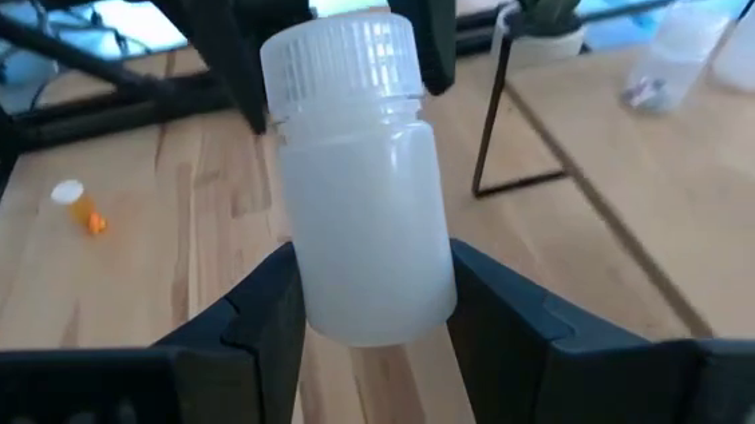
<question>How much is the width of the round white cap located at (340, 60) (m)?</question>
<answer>0.017 meters</answer>
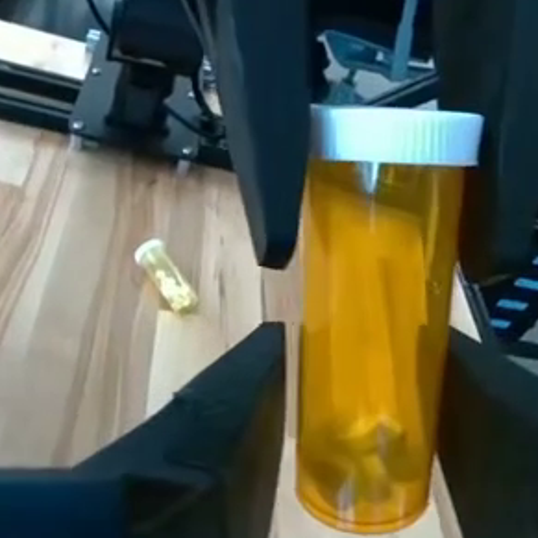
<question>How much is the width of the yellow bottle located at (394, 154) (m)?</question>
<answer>0.022 meters</answer>
